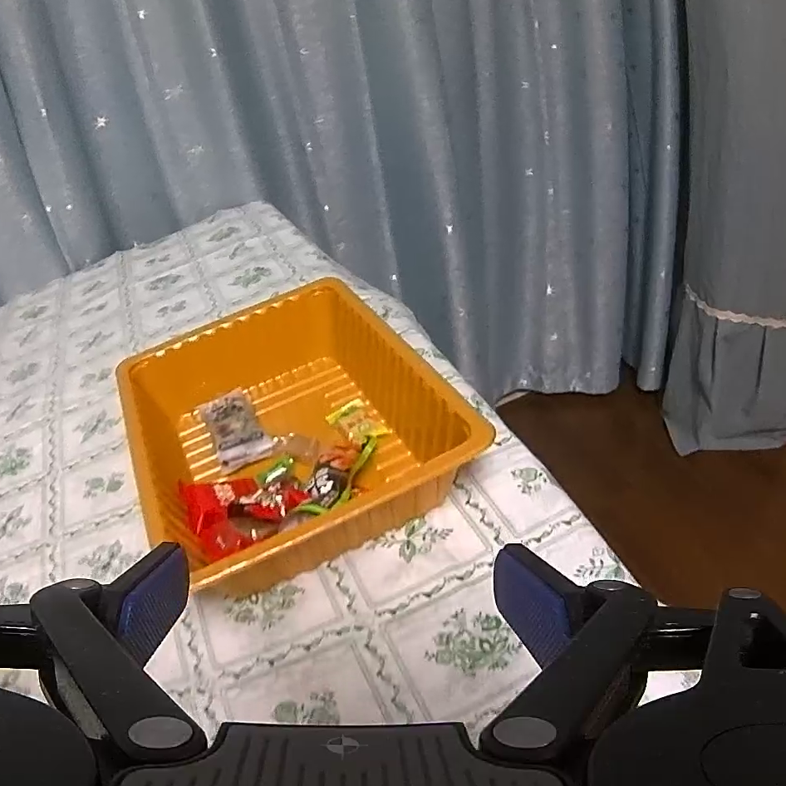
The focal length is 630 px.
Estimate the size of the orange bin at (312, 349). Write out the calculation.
Real span ~ 21.3 cm
Edge pixels: (140, 498), (434, 370)
Apparent span = sqrt((434 - 140)**2 + (498 - 370)**2) = 321 px
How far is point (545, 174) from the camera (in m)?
1.220
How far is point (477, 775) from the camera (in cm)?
5.1
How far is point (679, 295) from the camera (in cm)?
129.5
